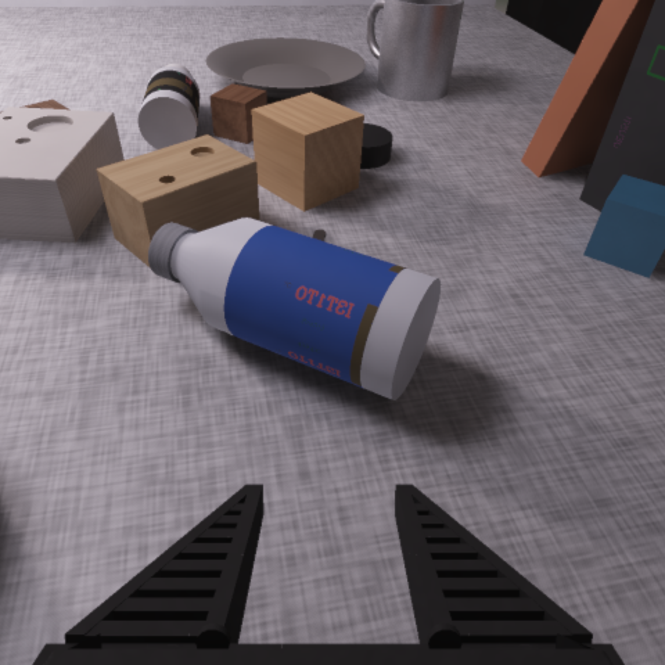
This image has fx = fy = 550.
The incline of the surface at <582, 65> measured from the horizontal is 90 deg.
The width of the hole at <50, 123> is 30 mm.
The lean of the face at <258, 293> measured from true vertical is 34 deg.
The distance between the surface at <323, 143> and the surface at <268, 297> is 168 mm.
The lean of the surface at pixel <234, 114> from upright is 0 deg.
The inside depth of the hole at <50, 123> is 5 mm.
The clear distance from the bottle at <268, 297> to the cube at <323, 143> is 91 mm.
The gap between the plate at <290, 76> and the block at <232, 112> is 40 mm.
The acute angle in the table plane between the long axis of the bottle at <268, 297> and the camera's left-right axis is 27 deg.
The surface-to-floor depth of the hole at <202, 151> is 4 mm.
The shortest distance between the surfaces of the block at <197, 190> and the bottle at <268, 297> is 17 mm.
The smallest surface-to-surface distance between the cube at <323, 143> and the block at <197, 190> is 37 mm.
